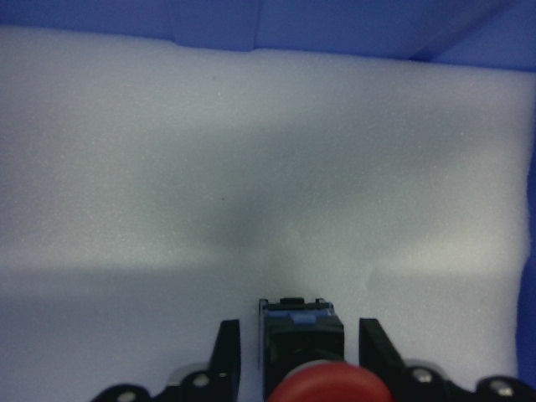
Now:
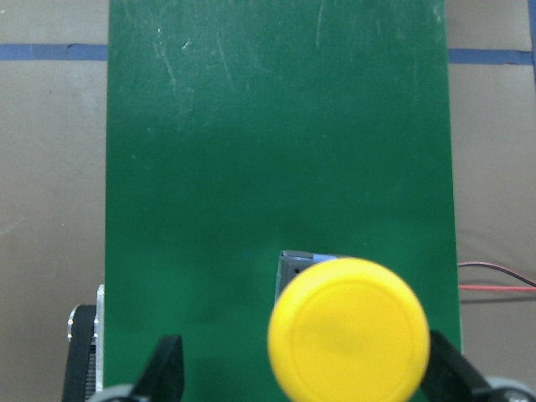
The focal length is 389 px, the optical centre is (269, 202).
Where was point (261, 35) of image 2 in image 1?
out of view
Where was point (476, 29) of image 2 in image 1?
out of view
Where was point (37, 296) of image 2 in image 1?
out of view
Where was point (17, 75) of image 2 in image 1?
out of view
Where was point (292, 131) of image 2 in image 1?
out of view
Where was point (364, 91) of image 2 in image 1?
out of view
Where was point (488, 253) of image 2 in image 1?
out of view
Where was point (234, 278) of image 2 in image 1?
out of view
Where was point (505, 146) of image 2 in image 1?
out of view
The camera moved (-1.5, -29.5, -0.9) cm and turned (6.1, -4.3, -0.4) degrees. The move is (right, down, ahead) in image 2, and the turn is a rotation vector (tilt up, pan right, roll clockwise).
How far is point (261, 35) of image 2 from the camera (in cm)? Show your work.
Match in image 1: out of view, so can't triangulate
Depth by eye ≈ 16.8 cm
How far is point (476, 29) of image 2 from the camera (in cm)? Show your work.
Match in image 1: out of view, so can't triangulate
Depth by eye ≈ 24.7 cm
